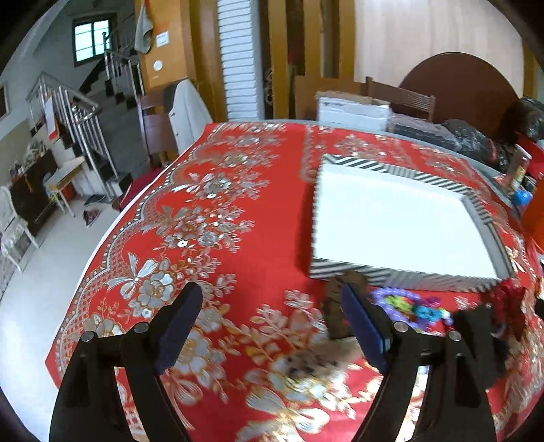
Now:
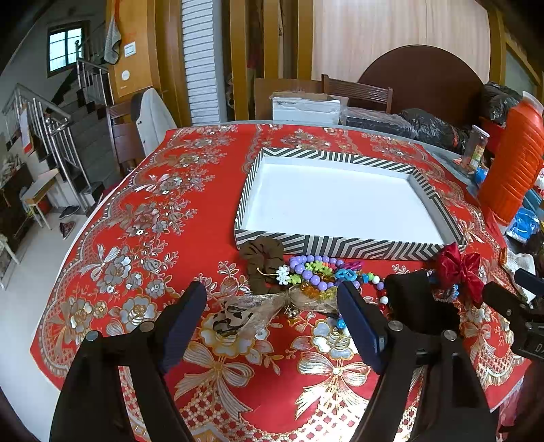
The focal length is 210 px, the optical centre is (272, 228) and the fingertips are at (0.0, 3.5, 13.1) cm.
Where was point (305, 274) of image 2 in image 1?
[385, 309]
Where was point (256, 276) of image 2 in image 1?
[337, 314]
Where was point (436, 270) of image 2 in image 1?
[493, 304]
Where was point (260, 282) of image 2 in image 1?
[339, 319]
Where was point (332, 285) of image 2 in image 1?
[413, 324]
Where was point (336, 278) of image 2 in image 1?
[418, 317]
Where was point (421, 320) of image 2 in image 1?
[481, 357]
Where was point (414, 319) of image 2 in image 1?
[478, 357]
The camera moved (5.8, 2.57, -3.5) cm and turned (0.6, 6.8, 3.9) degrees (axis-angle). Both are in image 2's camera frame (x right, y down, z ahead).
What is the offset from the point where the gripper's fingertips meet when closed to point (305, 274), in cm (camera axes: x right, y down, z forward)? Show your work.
Same point in image 1: (385, 309)
Lens distortion: too large to triangulate
Estimated depth ~ 18.9 cm
Right of the camera = (x - centre x) * depth / focal length = (305 - 272) * 18.9 / 210 = 3.0 cm
Down from the camera = (y - centre y) * depth / focal length = (274 - 228) * 18.9 / 210 = 4.1 cm
From the fingertips = (right, down, depth) - fingertips = (3.0, 4.1, 18.9) - (0.0, 3.5, 13.1) = (3.0, 0.6, 5.8) cm
Between the fingers? no
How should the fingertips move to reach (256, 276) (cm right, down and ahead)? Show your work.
Same point in image 1: (337, 314)
Lens distortion: too large to triangulate
Estimated depth ~ 20.9 cm
Right of the camera = (x - centre x) * depth / focal length = (256 - 272) * 20.9 / 210 = -1.6 cm
Down from the camera = (y - centre y) * depth / focal length = (276 - 228) * 20.9 / 210 = 4.8 cm
From the fingertips = (right, down, depth) - fingertips = (-1.6, 4.8, 20.9) - (0.0, 3.5, 13.1) = (-1.6, 1.3, 7.8) cm
Between the fingers? no
